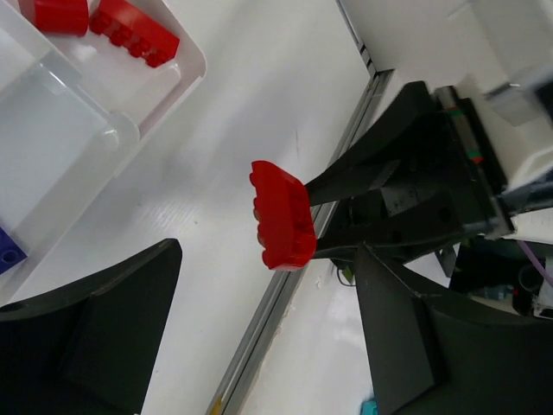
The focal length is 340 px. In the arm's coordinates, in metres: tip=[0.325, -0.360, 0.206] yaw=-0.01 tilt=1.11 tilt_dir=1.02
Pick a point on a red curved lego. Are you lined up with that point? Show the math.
Red curved lego: at (281, 203)
Spot straight below the gripper: (103, 227)
Gap right in the image ≈ 0.032 m
Gap up in the image ≈ 0.020 m
Image right, in the arm's axes = (cos(yaw), sin(yaw)) = (cos(-0.01), sin(-0.01)) = (1.000, -0.010)
Image up, in the arm's axes = (-sin(yaw), cos(yaw)) = (0.010, 1.000)
Move = gap right × image right + gap up × image up = 0.032 × (1.000, -0.010) + 0.020 × (0.010, 1.000) = (0.032, 0.020) m
New position = tip + move = (0.325, -0.360) + (0.032, 0.020) = (0.357, -0.340) m
Distance to move = √(0.032² + 0.020²) = 0.038 m
Lined up (within 0.02 m)? 0.038 ≥ 0.02, so no
